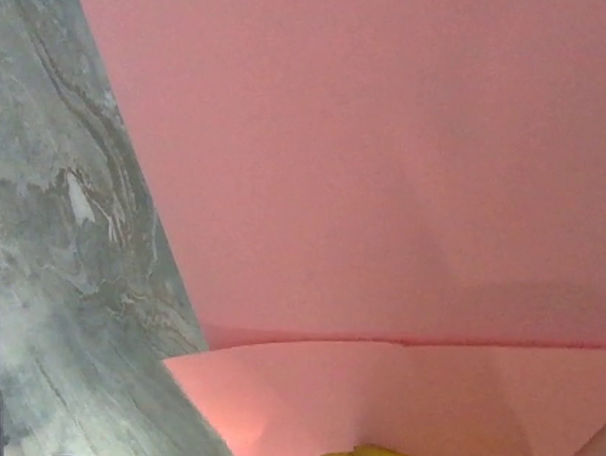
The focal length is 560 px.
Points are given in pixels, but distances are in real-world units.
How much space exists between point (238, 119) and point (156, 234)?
0.054m

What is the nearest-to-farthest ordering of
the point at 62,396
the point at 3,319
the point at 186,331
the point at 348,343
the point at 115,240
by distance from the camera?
the point at 348,343, the point at 186,331, the point at 115,240, the point at 62,396, the point at 3,319

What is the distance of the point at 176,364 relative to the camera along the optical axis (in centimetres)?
14.6

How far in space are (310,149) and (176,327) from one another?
0.272 ft

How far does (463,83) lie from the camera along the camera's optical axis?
62 millimetres

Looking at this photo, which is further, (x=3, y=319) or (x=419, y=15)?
(x=3, y=319)

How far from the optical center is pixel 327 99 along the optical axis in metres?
0.081

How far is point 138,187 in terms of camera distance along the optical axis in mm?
146

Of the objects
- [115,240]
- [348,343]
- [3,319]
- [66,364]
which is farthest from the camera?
[3,319]

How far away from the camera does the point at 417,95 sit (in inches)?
2.67

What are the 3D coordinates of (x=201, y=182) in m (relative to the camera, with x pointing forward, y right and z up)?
(0.118, -0.021, 0.009)

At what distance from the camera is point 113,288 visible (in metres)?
0.186

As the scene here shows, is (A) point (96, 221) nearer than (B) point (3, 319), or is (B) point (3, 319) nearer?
(A) point (96, 221)

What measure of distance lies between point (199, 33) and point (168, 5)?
1.1 cm

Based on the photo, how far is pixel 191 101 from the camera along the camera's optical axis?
11.3 cm

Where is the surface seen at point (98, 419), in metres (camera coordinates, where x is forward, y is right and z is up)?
(0.267, -0.097, -0.091)

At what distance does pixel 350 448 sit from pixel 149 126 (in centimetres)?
8.2

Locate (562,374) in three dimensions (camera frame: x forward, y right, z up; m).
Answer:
(0.060, 0.029, -0.017)

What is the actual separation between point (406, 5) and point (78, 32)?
0.111m

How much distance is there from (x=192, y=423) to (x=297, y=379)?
7.2 cm

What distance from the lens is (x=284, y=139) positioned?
9.2cm

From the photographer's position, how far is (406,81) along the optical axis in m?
0.069
